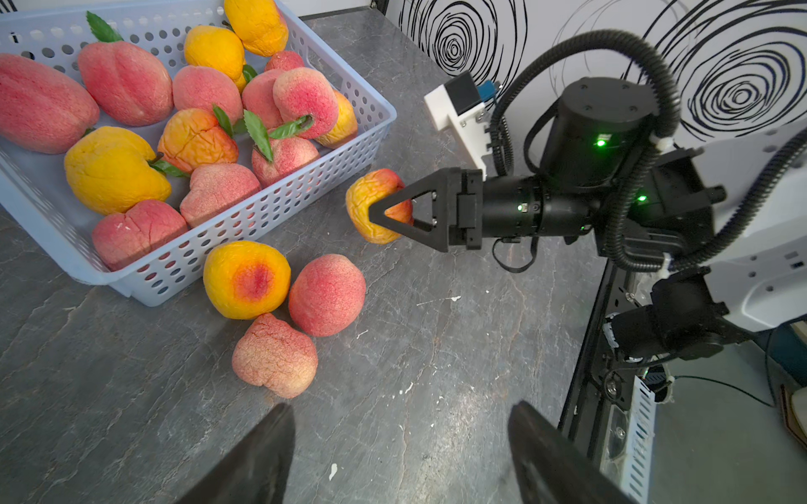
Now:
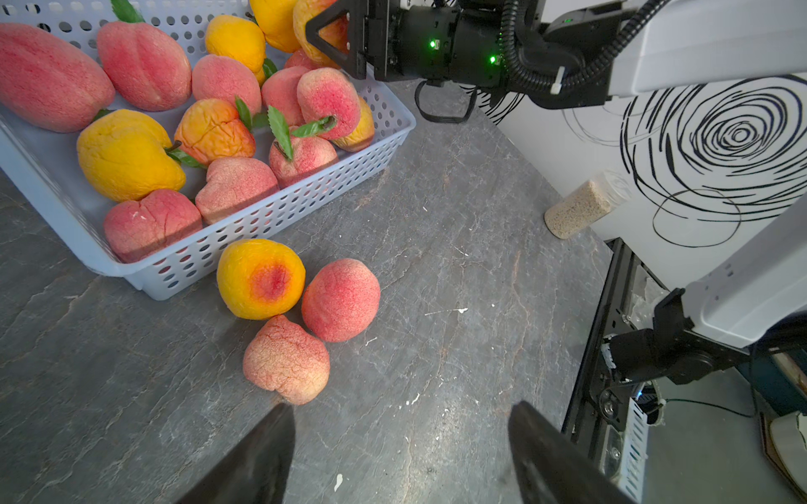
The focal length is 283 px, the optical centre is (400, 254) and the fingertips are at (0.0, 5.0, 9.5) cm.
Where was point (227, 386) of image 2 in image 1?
[221, 384]
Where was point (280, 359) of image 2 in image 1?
[265, 354]
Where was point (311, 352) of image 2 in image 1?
[296, 347]
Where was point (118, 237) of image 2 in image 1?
[105, 249]
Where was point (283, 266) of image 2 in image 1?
[265, 266]
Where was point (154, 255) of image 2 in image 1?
[137, 262]
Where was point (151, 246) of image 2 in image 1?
[137, 254]
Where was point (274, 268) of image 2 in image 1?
[256, 268]
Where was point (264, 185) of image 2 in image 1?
[245, 188]
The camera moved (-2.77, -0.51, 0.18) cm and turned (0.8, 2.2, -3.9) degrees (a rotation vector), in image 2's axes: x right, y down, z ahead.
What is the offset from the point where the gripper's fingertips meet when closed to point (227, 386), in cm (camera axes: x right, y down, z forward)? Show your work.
Match in image 1: (221, 384)
Lens distortion: small
Without the rotation = (221, 384) rotated by (-0.8, -2.2, 3.9) degrees = (195, 379)
Parallax in x = 195 - 227 = -32 px
Pixels from centre = 195 - 400 = -205 px
Depth = (focal length * move right - pixels from centre * move ahead) / parallax = (283 * (-2.77) - (-205) * 0.18) / (-32) = (-783.91 - (-36.9)) / (-32) = -747.01 / (-32) = 23.3 cm
Right of the camera ≈ -14.3 cm
Down from the camera ≈ 10.2 cm
From the fingertips = (right, down, depth) - fingertips = (-14.3, 10.2, 23.3) - (0.0, 5.0, 9.5) = (-14.3, 5.2, 13.8) cm
Would the fingertips close on that exact spot? no
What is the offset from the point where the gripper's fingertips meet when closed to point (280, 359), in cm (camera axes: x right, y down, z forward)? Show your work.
Match in image 1: (265, 354)
Lens distortion: small
Without the rotation = (265, 354) rotated by (-0.8, -2.2, 3.9) degrees = (244, 350)
Parallax in x = 244 - 280 = -36 px
Pixels from centre = 244 - 400 = -156 px
Depth = (focal length * move right - pixels from centre * move ahead) / parallax = (283 * (-2.77) - (-156) * 0.18) / (-36) = (-783.91 - (-28.08)) / (-36) = -755.83 / (-36) = 21.0 cm
Right of the camera ≈ -9.0 cm
Down from the camera ≈ 7.3 cm
From the fingertips = (right, down, depth) - fingertips = (-9.0, 7.3, 21.0) - (0.0, 5.0, 9.5) = (-9.0, 2.3, 11.5) cm
Would the fingertips close on that exact spot? no
